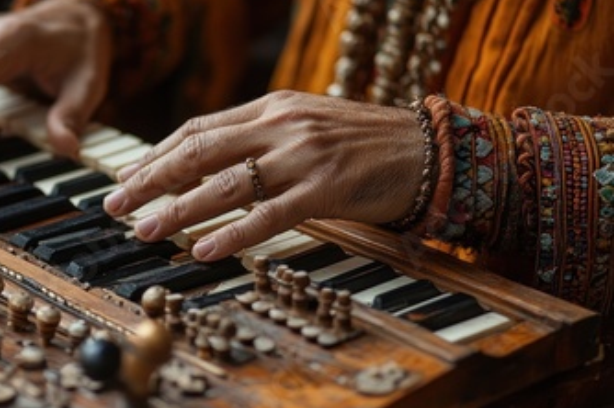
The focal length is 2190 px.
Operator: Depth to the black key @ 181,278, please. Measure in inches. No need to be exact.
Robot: 41 inches
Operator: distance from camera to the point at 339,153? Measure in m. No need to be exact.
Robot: 1.05 metres
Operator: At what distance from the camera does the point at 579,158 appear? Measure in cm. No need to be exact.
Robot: 105 centimetres
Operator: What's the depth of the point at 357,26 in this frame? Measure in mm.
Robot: 1264 millimetres
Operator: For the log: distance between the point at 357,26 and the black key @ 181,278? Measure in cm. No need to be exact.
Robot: 29 centimetres
